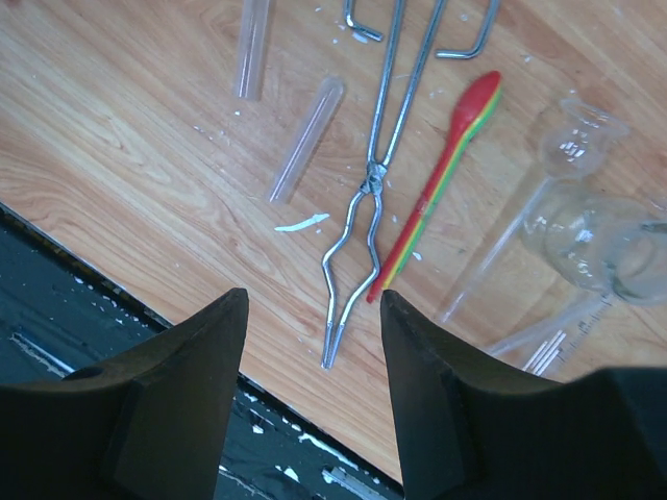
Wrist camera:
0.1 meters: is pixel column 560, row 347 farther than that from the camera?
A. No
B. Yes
B.
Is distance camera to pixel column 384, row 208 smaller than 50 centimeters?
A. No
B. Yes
B.
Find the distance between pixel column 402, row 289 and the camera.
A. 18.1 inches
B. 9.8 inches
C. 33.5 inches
B.
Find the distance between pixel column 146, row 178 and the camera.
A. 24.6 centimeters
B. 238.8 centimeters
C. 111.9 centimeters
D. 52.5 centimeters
A.
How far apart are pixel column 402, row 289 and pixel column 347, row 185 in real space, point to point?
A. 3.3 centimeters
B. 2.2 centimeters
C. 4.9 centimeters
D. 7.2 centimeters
D.
